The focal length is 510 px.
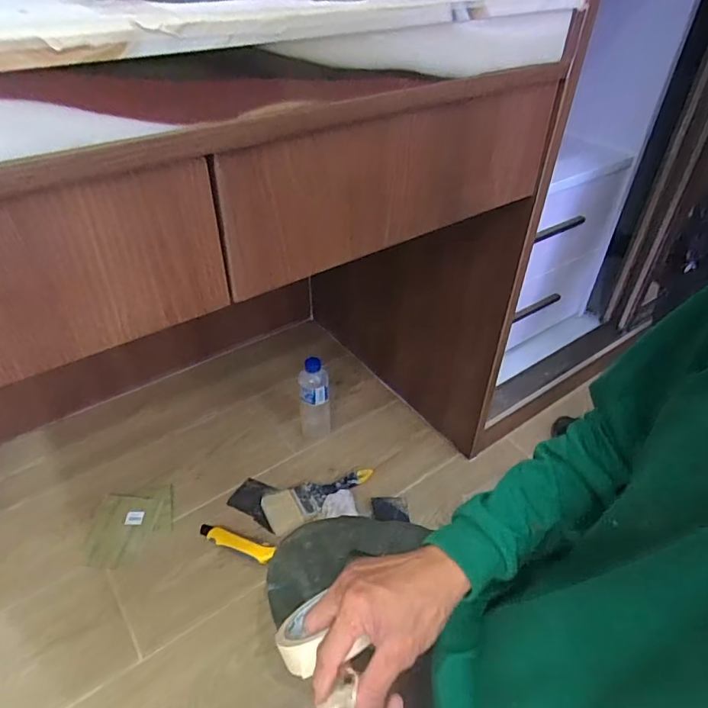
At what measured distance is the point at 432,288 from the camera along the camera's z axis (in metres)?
0.795

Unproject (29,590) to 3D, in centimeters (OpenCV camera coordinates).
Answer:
(-55.5, 40.4, 87.3)

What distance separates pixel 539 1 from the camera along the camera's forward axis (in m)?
0.531

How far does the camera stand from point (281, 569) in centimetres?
77.7

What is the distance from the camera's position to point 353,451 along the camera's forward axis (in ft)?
3.647

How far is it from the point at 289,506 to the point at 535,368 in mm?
646

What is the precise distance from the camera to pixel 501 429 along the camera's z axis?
113.8 cm

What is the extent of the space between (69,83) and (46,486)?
3.266ft

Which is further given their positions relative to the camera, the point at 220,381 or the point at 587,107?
the point at 220,381

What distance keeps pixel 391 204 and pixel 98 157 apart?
1.057ft

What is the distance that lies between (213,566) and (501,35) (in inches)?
35.37

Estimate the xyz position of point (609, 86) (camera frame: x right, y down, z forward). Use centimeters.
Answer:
(53.4, -55.9, 106.9)

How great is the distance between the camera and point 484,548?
41.3cm

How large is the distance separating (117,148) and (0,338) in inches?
6.90

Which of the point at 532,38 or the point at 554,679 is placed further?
the point at 532,38

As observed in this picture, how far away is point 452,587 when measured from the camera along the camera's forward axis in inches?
15.45

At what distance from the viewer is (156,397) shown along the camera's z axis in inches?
48.16

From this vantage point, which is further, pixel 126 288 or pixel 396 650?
pixel 126 288

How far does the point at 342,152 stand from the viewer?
0.503 meters

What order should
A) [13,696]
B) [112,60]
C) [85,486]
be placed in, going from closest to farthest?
[112,60], [13,696], [85,486]

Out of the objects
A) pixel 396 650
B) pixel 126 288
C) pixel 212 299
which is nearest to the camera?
pixel 396 650

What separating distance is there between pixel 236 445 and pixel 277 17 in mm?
869

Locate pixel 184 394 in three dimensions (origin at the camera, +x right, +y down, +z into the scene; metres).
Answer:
(-0.415, 0.100, 1.250)
